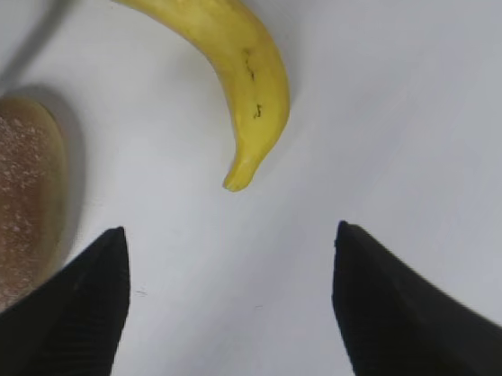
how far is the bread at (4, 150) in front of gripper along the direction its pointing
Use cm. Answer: 12.7 centimeters.
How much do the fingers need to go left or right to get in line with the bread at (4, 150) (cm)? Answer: Left by 12.1 centimeters.
